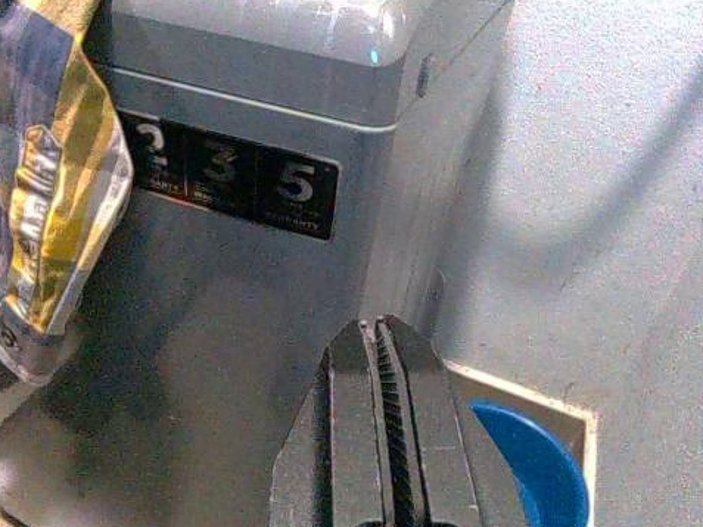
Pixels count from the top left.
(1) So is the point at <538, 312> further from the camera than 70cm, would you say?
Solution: yes
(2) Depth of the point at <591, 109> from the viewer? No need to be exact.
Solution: About 74cm.
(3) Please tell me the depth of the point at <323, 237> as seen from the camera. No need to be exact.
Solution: 30cm from the camera.
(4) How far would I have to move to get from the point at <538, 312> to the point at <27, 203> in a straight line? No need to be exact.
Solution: Approximately 73cm.
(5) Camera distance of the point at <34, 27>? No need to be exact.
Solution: About 28cm.
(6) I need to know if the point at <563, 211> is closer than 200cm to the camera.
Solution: yes
